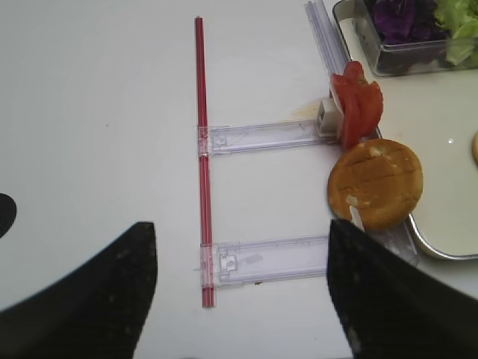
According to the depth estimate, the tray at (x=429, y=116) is 16 in from the camera.
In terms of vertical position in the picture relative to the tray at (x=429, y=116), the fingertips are further down.
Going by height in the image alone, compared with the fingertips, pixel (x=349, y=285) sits lower.
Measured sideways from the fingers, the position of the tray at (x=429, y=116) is 8 in to the right.
